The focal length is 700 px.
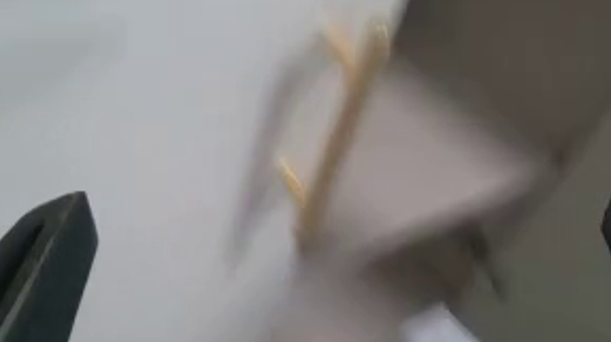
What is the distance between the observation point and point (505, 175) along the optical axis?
27.96 inches

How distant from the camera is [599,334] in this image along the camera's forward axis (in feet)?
2.497

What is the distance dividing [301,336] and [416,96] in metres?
0.312

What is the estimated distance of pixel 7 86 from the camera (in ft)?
0.679

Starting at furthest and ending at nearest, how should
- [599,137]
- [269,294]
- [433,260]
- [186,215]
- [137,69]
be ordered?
[433,260] > [599,137] > [269,294] > [186,215] > [137,69]

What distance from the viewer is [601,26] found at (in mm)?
662

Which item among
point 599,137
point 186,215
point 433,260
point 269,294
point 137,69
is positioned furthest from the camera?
point 433,260

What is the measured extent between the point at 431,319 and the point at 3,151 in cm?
76.7

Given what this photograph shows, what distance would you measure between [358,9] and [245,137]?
2.83 inches

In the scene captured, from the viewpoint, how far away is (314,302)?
0.859 m

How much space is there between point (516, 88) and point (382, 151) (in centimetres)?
18.1

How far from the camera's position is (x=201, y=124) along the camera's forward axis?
281 millimetres

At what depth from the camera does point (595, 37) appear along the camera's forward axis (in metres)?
0.668

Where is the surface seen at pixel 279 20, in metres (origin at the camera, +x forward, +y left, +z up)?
(0.265, 0.010, 0.056)

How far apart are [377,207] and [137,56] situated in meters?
0.426

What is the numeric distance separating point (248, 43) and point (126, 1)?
0.200 ft

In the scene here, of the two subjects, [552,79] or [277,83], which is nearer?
[277,83]

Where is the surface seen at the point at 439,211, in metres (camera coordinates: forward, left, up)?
(0.652, -0.125, -0.039)

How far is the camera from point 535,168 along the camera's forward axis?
0.730 metres

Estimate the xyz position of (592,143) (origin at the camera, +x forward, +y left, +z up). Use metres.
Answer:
(0.690, -0.283, 0.026)

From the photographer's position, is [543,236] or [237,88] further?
[543,236]

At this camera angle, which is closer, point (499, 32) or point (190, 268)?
point (190, 268)

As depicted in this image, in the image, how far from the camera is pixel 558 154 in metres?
0.732
